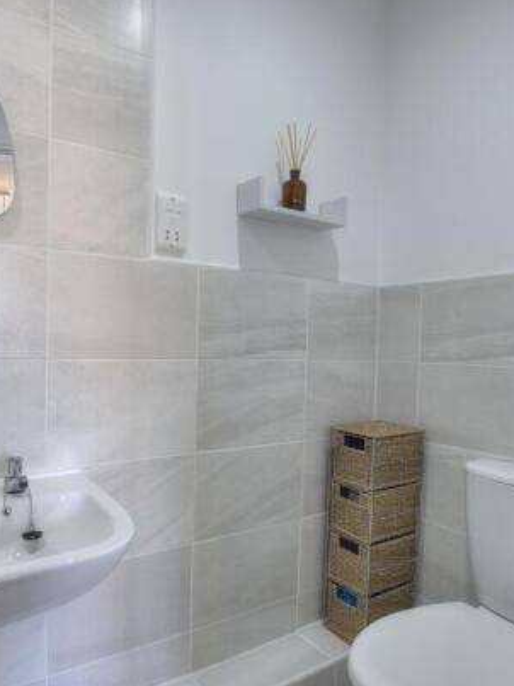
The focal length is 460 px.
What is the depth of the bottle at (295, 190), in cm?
136.5
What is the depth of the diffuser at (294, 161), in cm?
136.3
